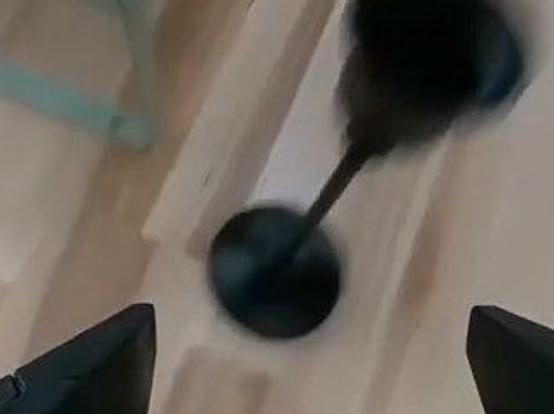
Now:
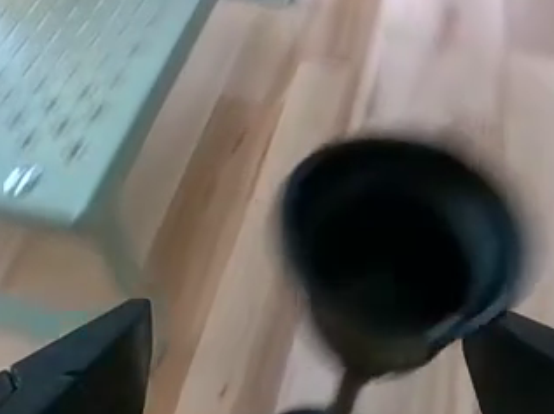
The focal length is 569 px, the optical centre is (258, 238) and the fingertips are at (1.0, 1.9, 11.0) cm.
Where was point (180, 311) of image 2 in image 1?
[172, 103]
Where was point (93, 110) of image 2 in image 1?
out of view
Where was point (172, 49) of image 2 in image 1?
out of view
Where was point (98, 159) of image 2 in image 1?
out of view
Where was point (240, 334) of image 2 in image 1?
[227, 131]
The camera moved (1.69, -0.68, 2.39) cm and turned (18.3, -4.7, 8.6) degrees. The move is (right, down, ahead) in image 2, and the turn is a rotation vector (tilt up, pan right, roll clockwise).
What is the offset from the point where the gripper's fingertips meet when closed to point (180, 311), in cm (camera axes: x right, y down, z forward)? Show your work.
Same point in image 1: (172, 103)
Lens distortion: small
Without the rotation = (172, 103) rotated by (-18.3, 4.7, -8.6) degrees = (216, 298)
Disparity in x = 216 − 180 = 36 px
Pixels from centre = 216 − 258 = -42 px
Depth = (focal length × move right − pixels from centre × move ahead) / disparity = (569 × 1.69 − (-42) × 2.39) / 36 = (961.61 − (-100.38)) / 36 = 1061.99 / 36 = 29.5 cm
Right of the camera = (x − centre x) × depth / focal length = (180 − 258) × 29.5 / 569 = -4.0 cm
Down from the camera = (y − centre y) × depth / focal length = (311 − 238) × 29.5 / 569 = 3.8 cm
Offset = (right, down, depth) − fingertips = (-4.0, 3.8, 29.5) − (1.0, 1.9, 11.0) = (-5.0, 1.9, 18.5) cm
Would the fingertips close on that exact spot? no
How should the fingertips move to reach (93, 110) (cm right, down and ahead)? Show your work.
Same point in image 1: out of view, so can't triangulate
Depth by eye ≈ 18.0 cm
Right of the camera = (x − centre x) × depth / focal length = (93 − 258) × 18.0 / 569 = -5.2 cm
Down from the camera = (y − centre y) × depth / focal length = (110 − 238) × 18.0 / 569 = -4.0 cm
Offset = (right, down, depth) − fingertips = (-5.2, -4.0, 18.0) − (1.0, 1.9, 11.0) = (-6.2, -5.9, 7.0) cm
Would the fingertips close on that exact spot? no
